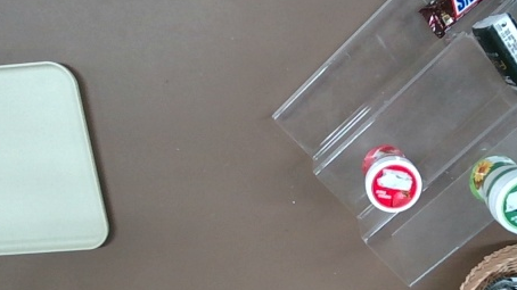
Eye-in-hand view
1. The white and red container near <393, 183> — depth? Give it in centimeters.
About 39.3 centimeters.
